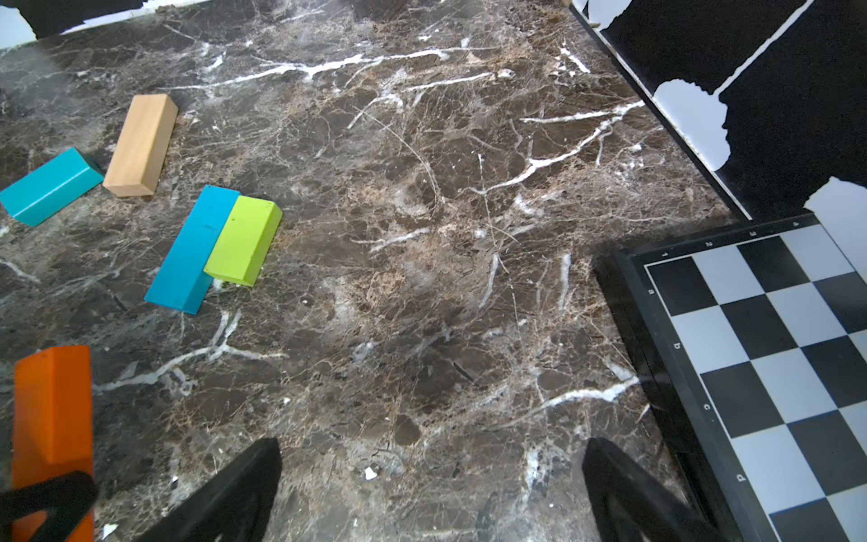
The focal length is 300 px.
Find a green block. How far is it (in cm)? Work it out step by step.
Location: (242, 245)
Opposite edges: (227, 281), (262, 199)
Size in the image = sqrt((262 - 227)^2 + (281 - 199)^2) = 89 px
Real size: about 6.2 cm
Depth = focal length * real size / size in the image = 300 * 6.2 / 89 = 20.9 cm
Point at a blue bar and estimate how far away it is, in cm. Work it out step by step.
Location: (182, 283)
Opposite edges: (169, 307), (228, 189)
Size in the image = sqrt((228 - 169)^2 + (307 - 189)^2) = 132 px
Real size: about 9.0 cm
Depth = focal length * real size / size in the image = 300 * 9.0 / 132 = 20.5 cm
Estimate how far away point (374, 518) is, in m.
0.17
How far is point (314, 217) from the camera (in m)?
0.24
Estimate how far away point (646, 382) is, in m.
0.19
